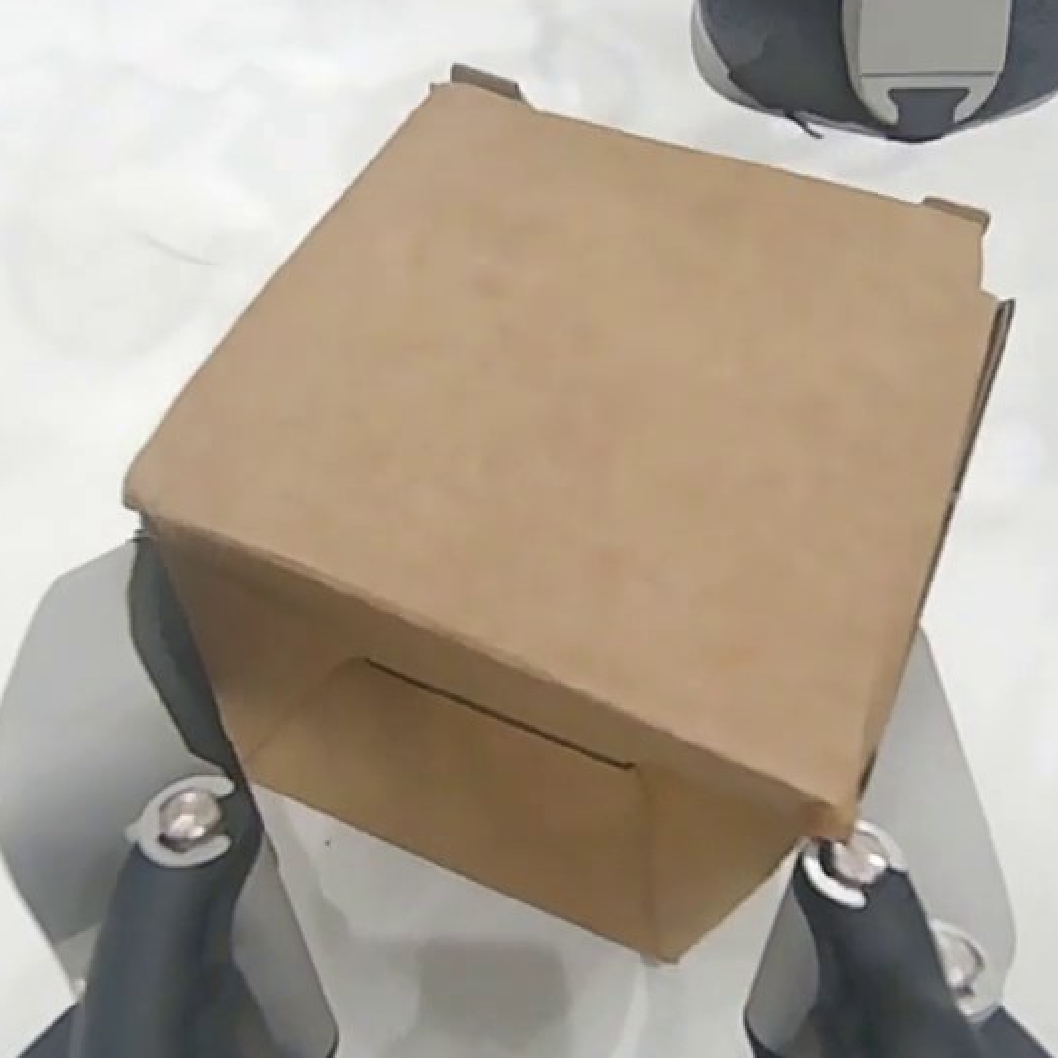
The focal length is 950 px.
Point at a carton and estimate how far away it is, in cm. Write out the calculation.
Location: (573, 460)
Endpoints: (186, 385), (918, 619)
Span in the image = √((918 - 186)² + (619 - 385)²) = 768 px
Real span ≈ 8.3 cm
Depth = focal length · real span / span in the image = 950 · 8.3 / 768 = 10.3 cm
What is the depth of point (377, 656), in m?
0.100
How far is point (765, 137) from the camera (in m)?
0.281
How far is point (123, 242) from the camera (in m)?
0.216
